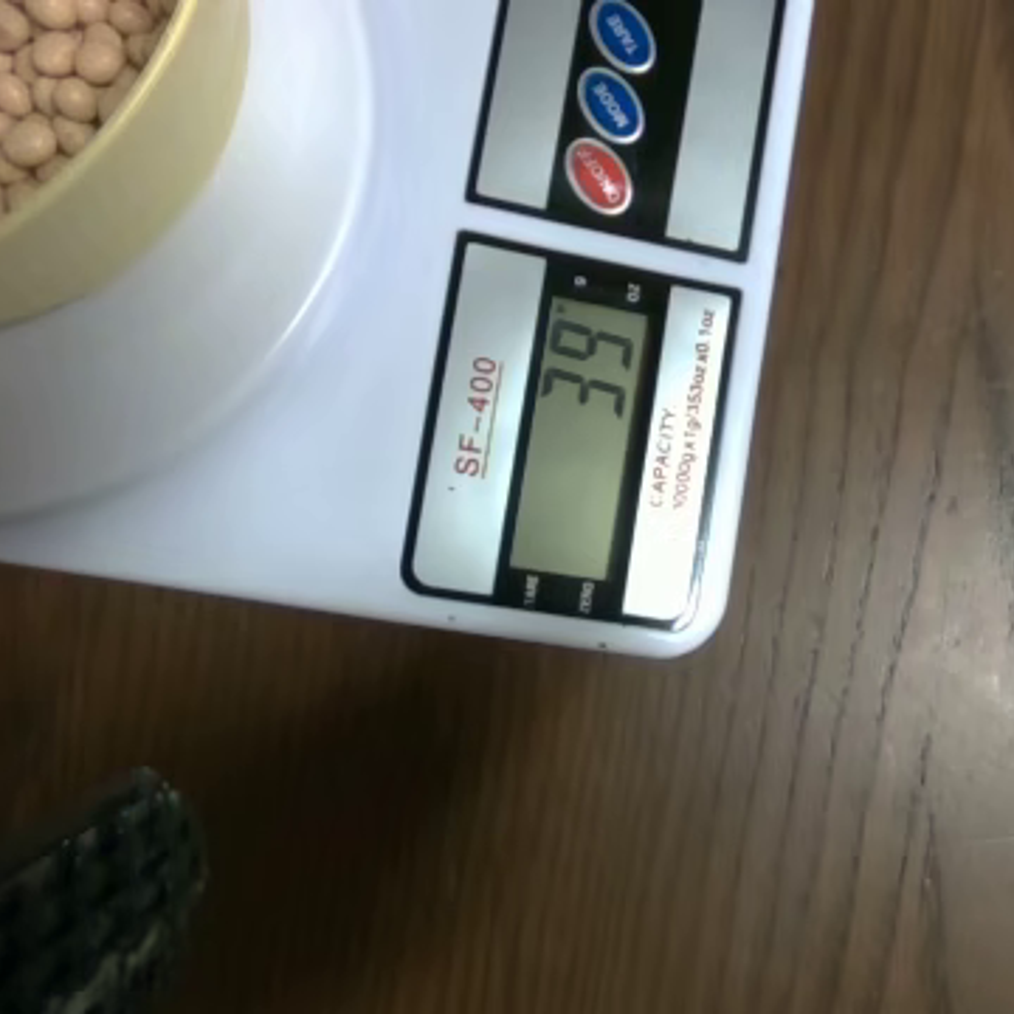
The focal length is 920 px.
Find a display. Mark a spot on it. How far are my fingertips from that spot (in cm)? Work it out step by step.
Where the fingertips would meet: at (621, 832), depth ≈ 9.5 cm
Display: at (584, 398), depth ≈ 17.5 cm
Forward = object depth − fingertip depth = 17.5 − 9.5 = 8.0 cm
Right of the fingertips ≈ -0.8 cm
Down from the fingertips ≈ -5.5 cm
Distance = √(forward² + right² + down²) = √(8.0² + (-0.8)² + (-5.5)²) = 9.7 cm
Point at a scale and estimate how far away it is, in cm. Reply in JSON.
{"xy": [390, 409], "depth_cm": 16.7}
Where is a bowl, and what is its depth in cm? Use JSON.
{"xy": [66, 243], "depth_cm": 11.8}
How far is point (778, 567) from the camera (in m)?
0.197
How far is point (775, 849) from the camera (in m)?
0.192
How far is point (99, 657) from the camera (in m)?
0.184
